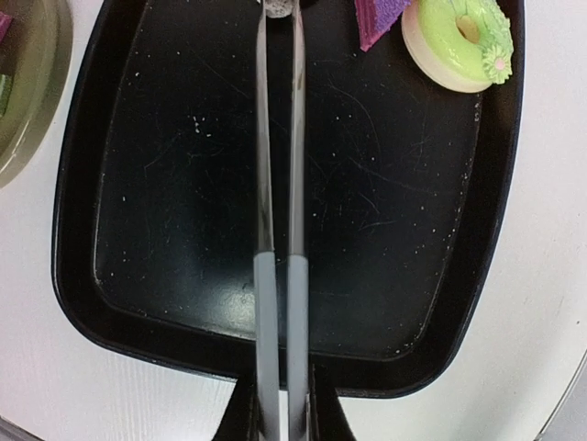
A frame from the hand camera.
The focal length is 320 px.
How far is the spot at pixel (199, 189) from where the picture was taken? Looks like 16.2 centimeters.
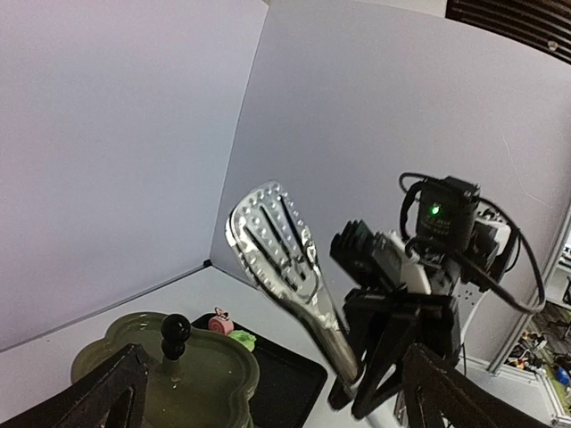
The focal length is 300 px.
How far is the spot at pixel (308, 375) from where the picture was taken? Looks like 63.5 centimeters.
